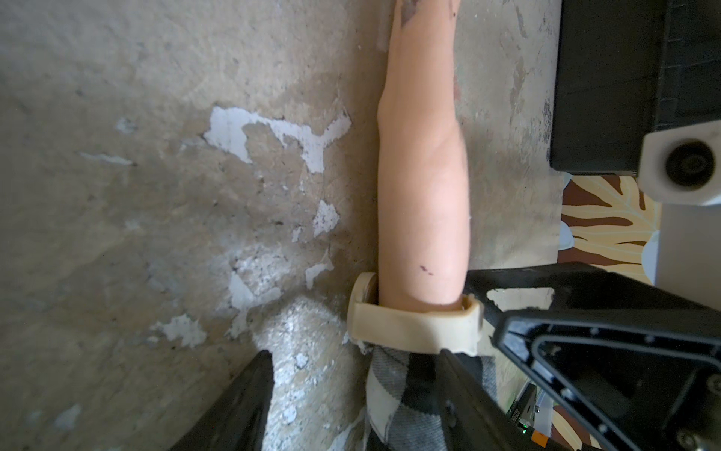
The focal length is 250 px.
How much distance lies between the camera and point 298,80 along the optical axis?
10.1 centimetres

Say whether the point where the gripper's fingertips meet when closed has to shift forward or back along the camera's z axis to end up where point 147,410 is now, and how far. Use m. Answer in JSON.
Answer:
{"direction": "back", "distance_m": 0.018}

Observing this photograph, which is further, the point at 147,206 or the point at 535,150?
the point at 535,150

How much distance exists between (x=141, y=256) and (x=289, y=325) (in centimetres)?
5.8

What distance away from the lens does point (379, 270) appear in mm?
114

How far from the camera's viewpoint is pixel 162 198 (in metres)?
0.075

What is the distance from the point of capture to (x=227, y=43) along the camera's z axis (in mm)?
83

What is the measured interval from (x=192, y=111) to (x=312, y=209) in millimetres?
53

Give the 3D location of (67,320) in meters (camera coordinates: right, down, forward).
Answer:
(-0.074, 0.024, 0.064)

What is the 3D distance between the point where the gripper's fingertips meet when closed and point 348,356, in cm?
4.1

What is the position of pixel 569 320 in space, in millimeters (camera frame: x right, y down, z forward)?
(80, 35, 96)

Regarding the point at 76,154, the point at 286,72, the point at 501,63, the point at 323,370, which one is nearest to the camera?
the point at 76,154

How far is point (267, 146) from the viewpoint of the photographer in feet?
0.311

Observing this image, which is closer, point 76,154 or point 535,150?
point 76,154

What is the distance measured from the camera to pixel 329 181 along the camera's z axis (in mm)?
116

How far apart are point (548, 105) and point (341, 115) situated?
382 millimetres

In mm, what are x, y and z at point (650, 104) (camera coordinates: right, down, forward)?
(344, -129, 295)

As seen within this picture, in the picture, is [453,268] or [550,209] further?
[550,209]

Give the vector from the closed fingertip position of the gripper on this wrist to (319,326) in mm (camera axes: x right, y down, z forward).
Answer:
(-18, -5, 23)

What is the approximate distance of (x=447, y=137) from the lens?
0.307 feet

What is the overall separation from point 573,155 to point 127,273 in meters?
0.482

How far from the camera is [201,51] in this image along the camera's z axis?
79 mm

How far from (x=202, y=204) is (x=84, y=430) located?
65 mm

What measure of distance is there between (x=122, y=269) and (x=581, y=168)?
48.8 centimetres

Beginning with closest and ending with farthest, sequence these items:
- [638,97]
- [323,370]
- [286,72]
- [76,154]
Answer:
[76,154] < [286,72] < [323,370] < [638,97]

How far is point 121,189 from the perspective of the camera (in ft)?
0.227

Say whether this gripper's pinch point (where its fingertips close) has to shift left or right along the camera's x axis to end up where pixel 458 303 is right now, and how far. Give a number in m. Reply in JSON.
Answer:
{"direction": "right", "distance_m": 0.042}
